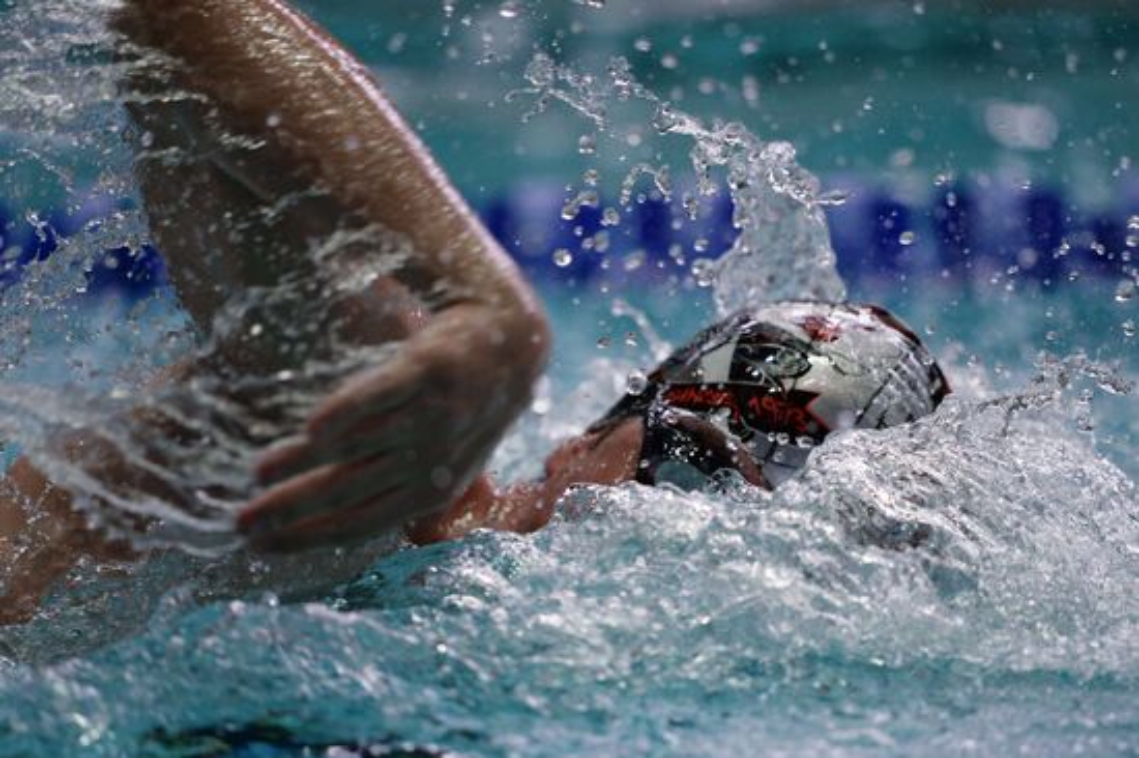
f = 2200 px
Of the swim cap located at column 787, row 384 and point column 371, row 305, the one farther from the camera is the swim cap located at column 787, row 384.
Of point column 872, row 518 and point column 742, row 164, the one farther from the camera is point column 742, row 164.
From where the picture was taken, point column 959, row 568 is about 1.27 m away.
As the crow flies, point column 742, row 164 to the swim cap located at column 787, row 384 is 0.28 m.
The direct distance between point column 959, row 568 and point column 872, row 518 works out to 0.06 m.
